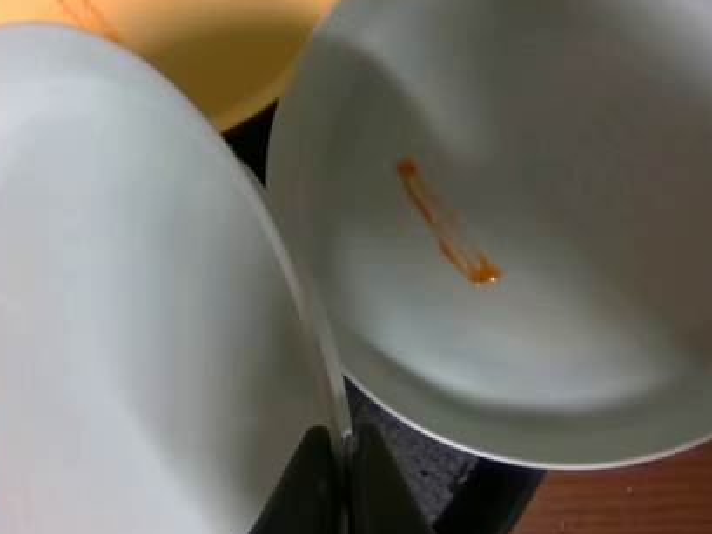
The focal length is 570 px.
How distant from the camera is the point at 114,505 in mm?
138

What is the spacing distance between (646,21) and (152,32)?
0.606ft

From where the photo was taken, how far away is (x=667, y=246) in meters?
0.20

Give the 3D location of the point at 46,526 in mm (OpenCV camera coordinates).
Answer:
(-81, 68, 144)

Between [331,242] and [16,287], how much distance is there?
0.326 ft

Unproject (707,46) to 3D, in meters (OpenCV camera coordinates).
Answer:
(0.121, -0.077, 0.198)

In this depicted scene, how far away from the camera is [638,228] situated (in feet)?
0.65

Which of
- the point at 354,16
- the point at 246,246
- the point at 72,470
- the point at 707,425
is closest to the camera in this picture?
the point at 246,246

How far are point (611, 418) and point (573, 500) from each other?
45 mm

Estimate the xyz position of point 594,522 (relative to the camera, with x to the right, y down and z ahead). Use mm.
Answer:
(88, 94, 210)

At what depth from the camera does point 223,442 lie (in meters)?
0.12

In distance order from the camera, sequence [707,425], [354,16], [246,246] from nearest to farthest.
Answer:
1. [246,246]
2. [707,425]
3. [354,16]

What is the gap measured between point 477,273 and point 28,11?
0.667ft

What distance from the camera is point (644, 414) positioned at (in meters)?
0.18

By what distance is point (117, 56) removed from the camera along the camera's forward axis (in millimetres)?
111

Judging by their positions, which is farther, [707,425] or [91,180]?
[707,425]

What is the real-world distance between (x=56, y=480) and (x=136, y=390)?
0.04 meters

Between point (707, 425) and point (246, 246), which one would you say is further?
point (707, 425)

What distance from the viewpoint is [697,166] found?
19.9 centimetres

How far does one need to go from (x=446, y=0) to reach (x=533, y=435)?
154mm

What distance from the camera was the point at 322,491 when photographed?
0.07 metres

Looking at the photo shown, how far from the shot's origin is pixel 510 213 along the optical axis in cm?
20.3

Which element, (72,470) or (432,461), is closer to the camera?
(72,470)
